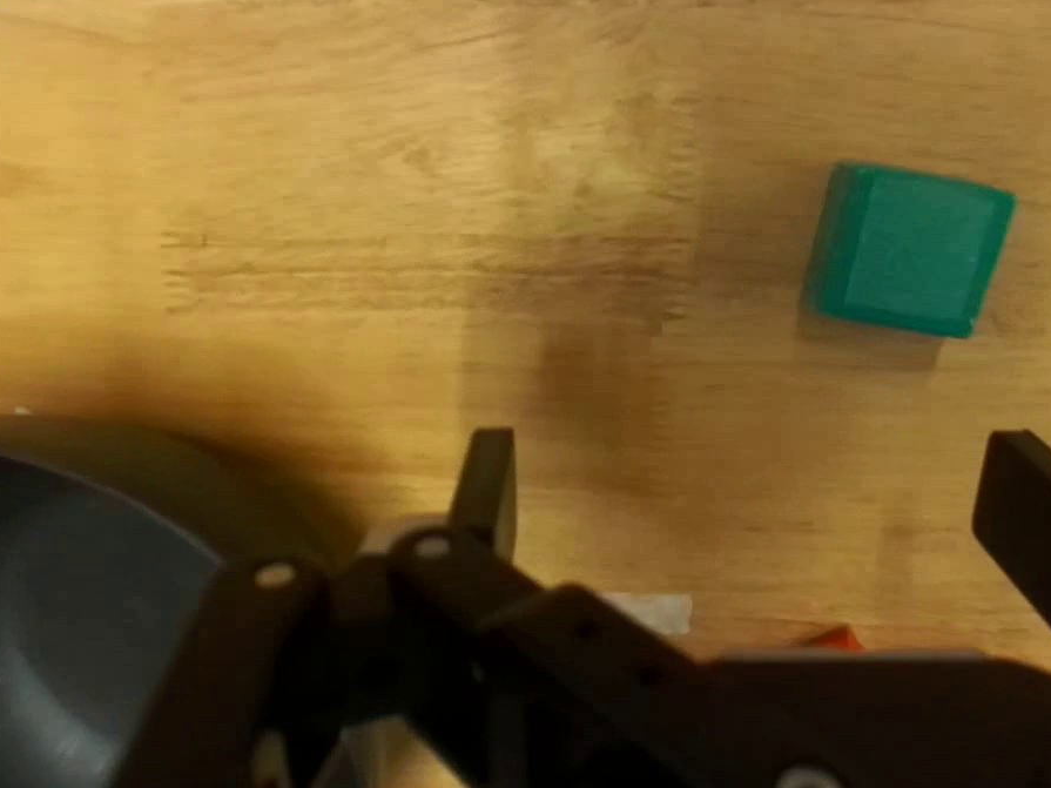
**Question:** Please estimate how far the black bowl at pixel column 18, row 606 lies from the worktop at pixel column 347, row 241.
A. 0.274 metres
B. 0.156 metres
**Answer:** B

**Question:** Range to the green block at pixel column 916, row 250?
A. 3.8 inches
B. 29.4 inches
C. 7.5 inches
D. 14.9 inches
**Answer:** C

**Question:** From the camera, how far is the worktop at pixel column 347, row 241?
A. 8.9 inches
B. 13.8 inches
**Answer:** A

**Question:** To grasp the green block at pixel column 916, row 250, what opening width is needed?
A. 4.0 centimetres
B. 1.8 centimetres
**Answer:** A

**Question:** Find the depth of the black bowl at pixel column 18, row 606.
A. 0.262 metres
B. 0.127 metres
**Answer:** A

